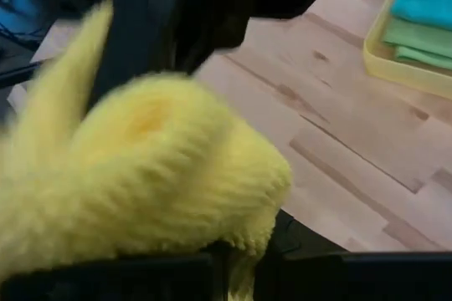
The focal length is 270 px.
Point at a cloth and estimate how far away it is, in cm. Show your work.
Pixel: (434, 46)
Opposite edges: (430, 64), (438, 28)
Span in pixels = √((438 − 430)² + (64 − 28)²) = 37 px
Real span ≈ 4.3 cm
Distance from the camera = focal length × real span ÷ span in pixels = 270 × 4.3 ÷ 37 = 31.4 cm
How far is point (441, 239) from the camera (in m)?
0.310
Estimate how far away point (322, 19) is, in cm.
39.7
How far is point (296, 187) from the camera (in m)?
0.378
